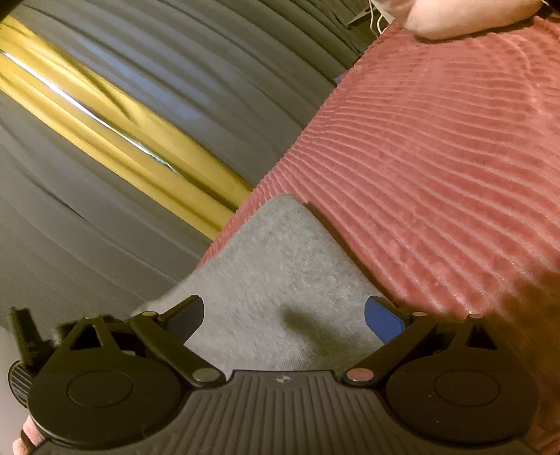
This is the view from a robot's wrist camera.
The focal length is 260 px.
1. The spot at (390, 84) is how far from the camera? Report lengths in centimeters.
33.0
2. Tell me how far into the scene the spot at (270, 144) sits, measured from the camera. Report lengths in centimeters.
120.6
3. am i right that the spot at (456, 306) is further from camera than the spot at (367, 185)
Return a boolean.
False
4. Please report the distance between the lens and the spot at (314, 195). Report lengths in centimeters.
35.7
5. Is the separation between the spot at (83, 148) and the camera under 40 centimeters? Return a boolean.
False
